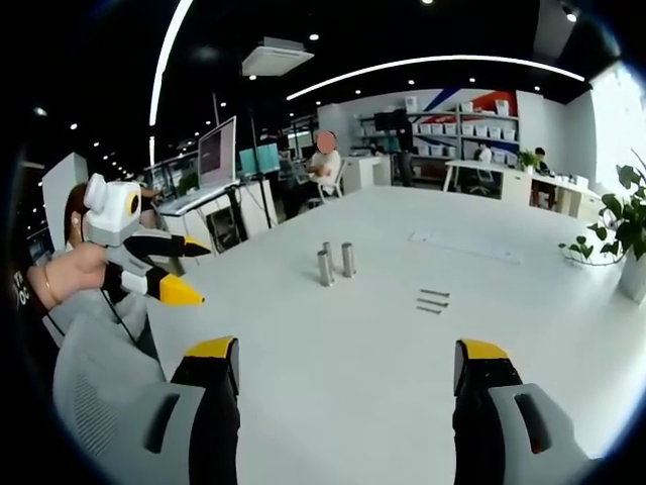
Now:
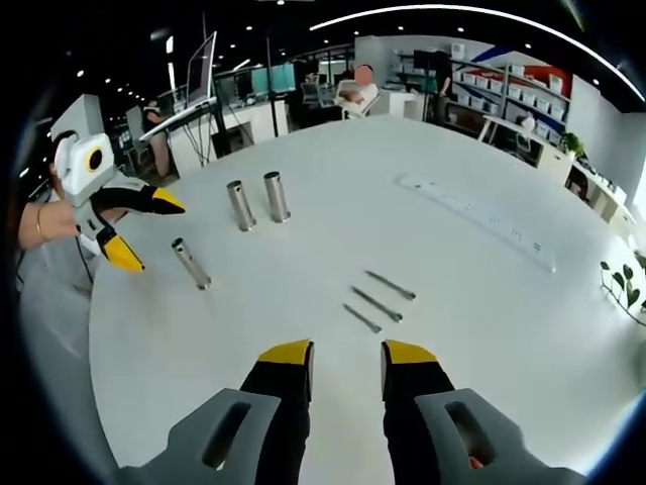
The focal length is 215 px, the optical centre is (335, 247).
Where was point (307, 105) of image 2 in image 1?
[284, 182]
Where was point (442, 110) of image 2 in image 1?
[407, 166]
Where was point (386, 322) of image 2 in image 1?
[441, 308]
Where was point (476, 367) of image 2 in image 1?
[495, 315]
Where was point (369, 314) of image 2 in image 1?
[432, 307]
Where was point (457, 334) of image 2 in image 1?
[478, 305]
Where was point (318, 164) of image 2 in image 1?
[349, 236]
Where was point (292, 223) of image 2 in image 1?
[360, 277]
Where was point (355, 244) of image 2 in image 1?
[406, 279]
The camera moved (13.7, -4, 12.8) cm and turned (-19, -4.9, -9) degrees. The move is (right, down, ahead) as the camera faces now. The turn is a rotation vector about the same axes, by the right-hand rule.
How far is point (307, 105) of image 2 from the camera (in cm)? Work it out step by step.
Match in image 1: (284, 182)
Lens distortion: too large to triangulate
Estimated depth ≈ 366.2 cm
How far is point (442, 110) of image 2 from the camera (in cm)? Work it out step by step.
Match in image 1: (407, 166)
Lens distortion: too large to triangulate
Estimated depth ≈ 292.0 cm
